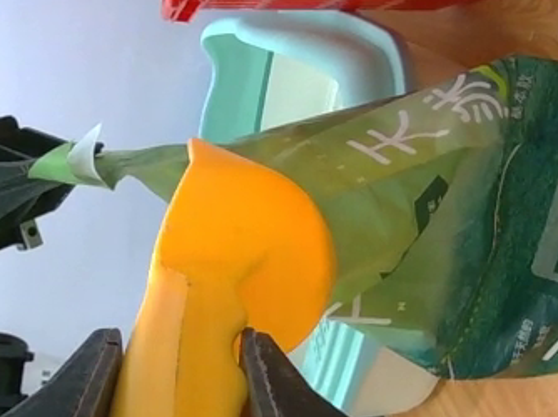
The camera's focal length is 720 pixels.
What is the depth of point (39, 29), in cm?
86.6
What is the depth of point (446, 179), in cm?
22.2
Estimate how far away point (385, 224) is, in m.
0.21
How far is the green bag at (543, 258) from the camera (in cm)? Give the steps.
Actual size ≈ 11.5 cm
Endpoints: (524, 57), (554, 371)
Size in pixels = √((554 − 524)² + (371 − 57)²) = 315 px
Depth = focal length × actual size ÷ size in pixels = 720 × 11.5 ÷ 315 = 26.3 cm
